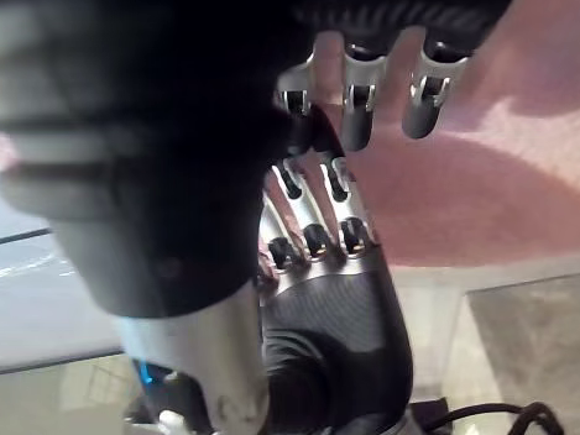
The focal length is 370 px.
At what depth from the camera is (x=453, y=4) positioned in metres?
0.060

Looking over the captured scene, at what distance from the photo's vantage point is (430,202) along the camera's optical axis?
26.0 cm

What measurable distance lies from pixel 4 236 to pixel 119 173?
0.860ft

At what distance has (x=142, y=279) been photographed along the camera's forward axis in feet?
0.190

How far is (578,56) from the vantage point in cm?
17.8

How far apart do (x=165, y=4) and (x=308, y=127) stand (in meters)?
0.154

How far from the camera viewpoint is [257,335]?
0.081 metres

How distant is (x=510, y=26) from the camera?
0.166 m

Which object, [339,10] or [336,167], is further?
[336,167]

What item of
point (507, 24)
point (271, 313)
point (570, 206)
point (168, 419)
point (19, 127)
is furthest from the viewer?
point (570, 206)

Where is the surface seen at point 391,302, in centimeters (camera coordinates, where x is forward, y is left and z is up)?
(19.2, -5.3, -4.4)

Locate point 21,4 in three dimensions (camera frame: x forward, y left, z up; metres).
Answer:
(0.035, 0.025, 0.020)

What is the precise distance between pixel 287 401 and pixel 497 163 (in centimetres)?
18.8

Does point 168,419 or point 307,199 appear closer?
point 168,419

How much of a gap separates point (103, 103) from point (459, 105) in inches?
7.67

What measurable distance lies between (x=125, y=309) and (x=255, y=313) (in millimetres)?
26

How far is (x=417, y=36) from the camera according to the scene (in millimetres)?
170

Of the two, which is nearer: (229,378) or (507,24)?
(229,378)

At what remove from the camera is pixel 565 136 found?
0.718ft

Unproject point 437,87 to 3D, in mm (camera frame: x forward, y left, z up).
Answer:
(153, -60, 53)

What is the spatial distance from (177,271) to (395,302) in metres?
0.159

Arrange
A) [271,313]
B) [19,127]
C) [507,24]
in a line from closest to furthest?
[19,127]
[507,24]
[271,313]

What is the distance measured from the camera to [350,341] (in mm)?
193
